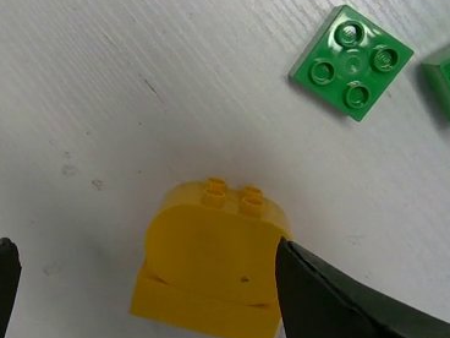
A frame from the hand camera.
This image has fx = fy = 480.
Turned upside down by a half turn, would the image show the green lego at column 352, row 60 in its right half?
no

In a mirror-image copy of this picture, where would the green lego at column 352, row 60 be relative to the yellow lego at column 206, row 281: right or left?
left

